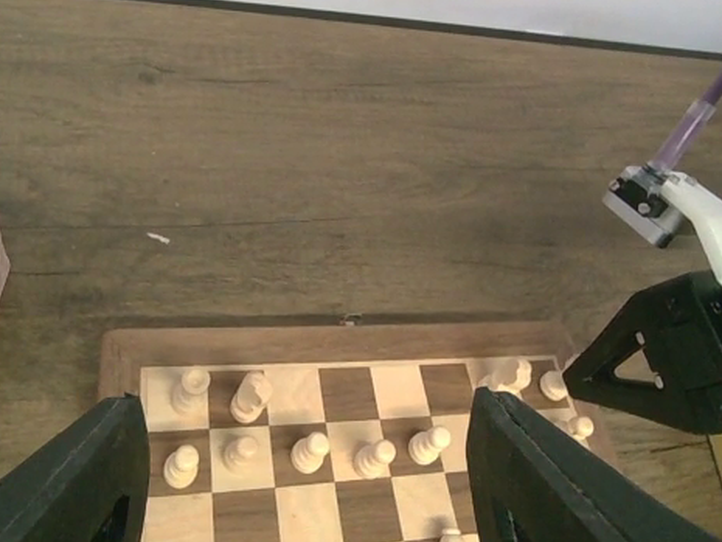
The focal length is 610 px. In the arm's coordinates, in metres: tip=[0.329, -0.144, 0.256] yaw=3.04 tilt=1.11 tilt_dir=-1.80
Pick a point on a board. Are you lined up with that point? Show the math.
Board: pixel (356, 382)
Going straight down, the gripper lands: below the picture
Gap right in the picture: about 0.083 m
Gap up in the picture: about 0.100 m
Picture right, in the arm's axes = (cos(yaw), sin(yaw)) = (cos(3.04), sin(3.04)) = (-0.995, 0.101)
Picture up, in the arm's axes = (-sin(yaw), cos(yaw)) = (-0.101, -0.995)
Move = gap right * picture right + gap up * picture up = 0.083 * (-0.995, 0.101) + 0.100 * (-0.101, -0.995) = (-0.093, -0.091) m
New position = tip + move = (0.329, -0.144) + (-0.093, -0.091) = (0.236, -0.235) m
Distance to move = sqrt((-0.093)^2 + (-0.091)^2) = 0.130 m
Lined up (within 0.02 m)? 0.130 >= 0.02, so no
